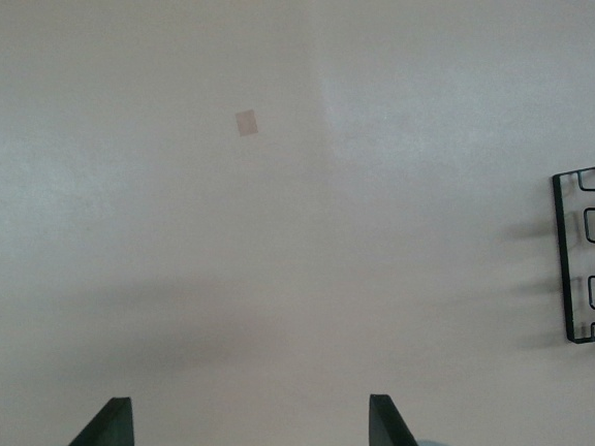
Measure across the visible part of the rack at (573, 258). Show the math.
True size ≈ 22.9 cm
Edge pixels: (578, 169), (578, 343)
Apparent size = 343 − 169 = 174 px
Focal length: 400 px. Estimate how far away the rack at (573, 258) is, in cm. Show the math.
Depth = focal length × true size ÷ apparent size = 400 × 22.9 ÷ 174 = 52.6 cm
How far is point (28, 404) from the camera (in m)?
0.564
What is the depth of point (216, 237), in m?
0.529
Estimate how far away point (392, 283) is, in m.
0.531
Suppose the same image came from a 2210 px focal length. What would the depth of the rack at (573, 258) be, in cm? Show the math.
Depth = focal length × true size ÷ apparent size = 2210 × 22.9 ÷ 174 = 290.9 cm
